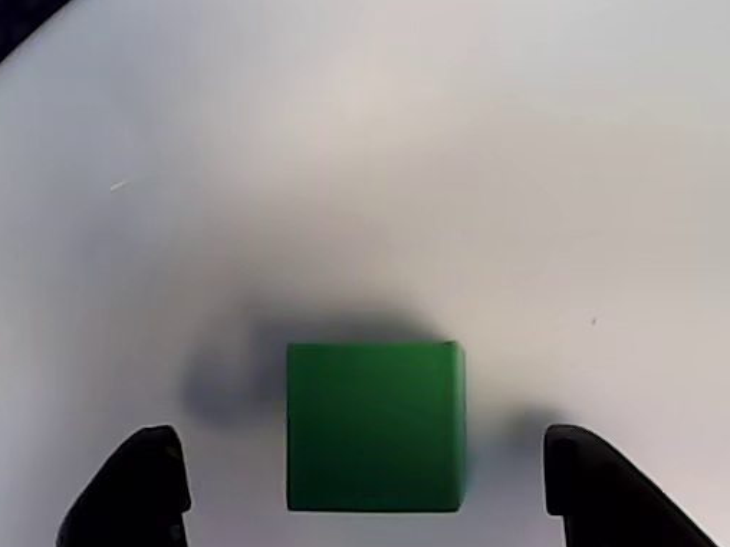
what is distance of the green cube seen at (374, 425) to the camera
approx. 8.9 cm

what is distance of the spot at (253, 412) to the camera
approx. 11.0 cm

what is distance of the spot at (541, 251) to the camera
approx. 10.9 cm

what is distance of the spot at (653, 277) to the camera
approx. 10.7 cm

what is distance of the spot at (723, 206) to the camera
approx. 10.7 cm

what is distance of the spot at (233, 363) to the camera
approx. 11.2 cm

